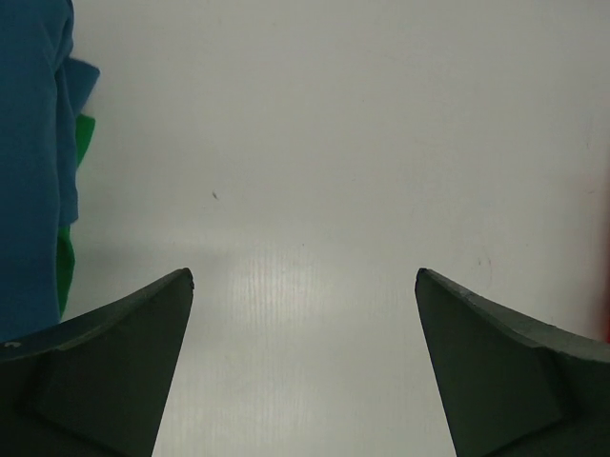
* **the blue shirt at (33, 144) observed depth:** 0.21 m
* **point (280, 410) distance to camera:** 0.31 m
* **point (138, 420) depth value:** 0.10 m
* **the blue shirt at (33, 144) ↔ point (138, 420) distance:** 0.18 m
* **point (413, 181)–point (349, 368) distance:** 0.20 m
